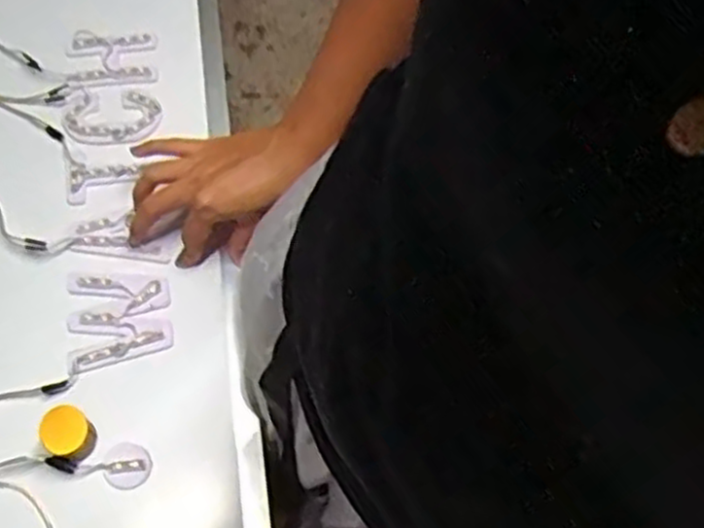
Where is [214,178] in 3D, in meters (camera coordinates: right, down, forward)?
(-0.100, -0.062, 0.554)

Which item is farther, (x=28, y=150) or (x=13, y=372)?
(x=28, y=150)

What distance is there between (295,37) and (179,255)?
1200mm

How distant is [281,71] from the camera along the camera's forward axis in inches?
65.57

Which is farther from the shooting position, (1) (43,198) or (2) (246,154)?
(1) (43,198)

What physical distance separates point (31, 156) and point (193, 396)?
326 millimetres

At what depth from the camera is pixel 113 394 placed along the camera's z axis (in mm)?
565

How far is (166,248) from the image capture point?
61.4cm

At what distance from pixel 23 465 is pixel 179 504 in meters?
0.116

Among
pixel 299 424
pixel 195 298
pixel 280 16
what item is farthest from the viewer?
pixel 280 16

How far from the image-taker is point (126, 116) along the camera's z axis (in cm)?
65.7

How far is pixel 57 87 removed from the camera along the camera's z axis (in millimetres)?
649

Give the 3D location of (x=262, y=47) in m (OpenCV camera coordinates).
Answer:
(-0.194, -0.467, 1.652)

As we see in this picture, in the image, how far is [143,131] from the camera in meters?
0.658

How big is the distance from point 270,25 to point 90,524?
1335 millimetres

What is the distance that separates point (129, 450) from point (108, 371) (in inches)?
2.41

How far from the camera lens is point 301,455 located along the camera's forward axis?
0.483m

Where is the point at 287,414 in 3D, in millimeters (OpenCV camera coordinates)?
(-40, 91, 472)

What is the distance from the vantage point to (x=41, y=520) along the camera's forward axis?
53.1 centimetres

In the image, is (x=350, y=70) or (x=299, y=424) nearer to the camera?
(x=299, y=424)

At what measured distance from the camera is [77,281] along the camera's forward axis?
23.39 inches

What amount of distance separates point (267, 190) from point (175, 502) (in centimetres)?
23.6

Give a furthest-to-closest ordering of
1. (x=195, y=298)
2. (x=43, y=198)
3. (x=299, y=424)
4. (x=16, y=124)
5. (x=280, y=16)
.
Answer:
(x=280, y=16) > (x=43, y=198) > (x=16, y=124) > (x=195, y=298) > (x=299, y=424)
